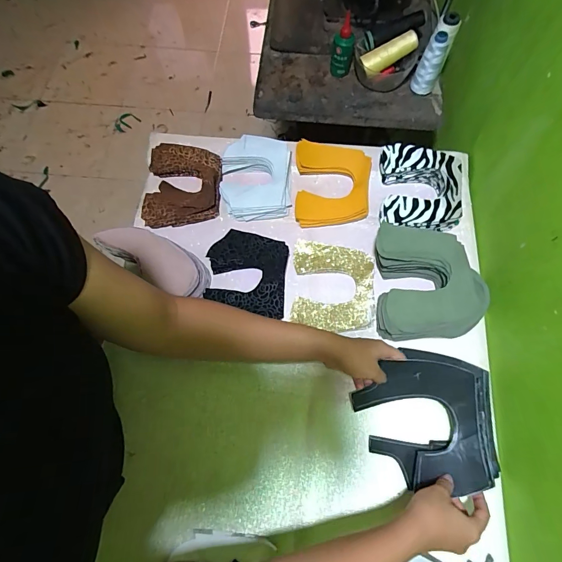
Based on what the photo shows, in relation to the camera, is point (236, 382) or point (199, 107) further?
point (199, 107)

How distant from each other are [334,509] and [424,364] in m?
0.231

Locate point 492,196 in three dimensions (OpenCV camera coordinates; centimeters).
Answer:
(35.6, -14.3, 60.4)

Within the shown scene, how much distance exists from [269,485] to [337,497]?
0.310 feet

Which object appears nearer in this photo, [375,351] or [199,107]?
[375,351]

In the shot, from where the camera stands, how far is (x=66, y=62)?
184.4 cm

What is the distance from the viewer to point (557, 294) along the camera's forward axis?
42.2cm

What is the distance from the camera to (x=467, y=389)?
48.7cm

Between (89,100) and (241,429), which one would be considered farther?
(89,100)

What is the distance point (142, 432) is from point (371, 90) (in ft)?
2.559

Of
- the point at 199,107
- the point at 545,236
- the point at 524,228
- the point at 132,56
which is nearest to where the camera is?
the point at 545,236

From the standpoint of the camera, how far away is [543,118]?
1.585 feet

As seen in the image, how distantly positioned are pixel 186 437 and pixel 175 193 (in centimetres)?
41.4

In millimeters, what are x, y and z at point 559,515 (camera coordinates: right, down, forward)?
(305, 256, 392)

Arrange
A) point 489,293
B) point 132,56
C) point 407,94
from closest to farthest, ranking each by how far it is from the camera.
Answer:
point 489,293 → point 407,94 → point 132,56

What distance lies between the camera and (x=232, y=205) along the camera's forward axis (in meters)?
0.639

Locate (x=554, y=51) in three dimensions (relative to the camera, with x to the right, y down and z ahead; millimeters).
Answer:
(364, -305, 477)

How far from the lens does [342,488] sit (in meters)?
0.491

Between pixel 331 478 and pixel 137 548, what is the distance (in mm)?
268

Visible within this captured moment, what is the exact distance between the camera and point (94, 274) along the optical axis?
293 millimetres

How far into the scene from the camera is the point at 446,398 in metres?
0.491

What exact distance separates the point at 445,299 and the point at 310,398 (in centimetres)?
24.6

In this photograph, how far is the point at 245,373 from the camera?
553 mm
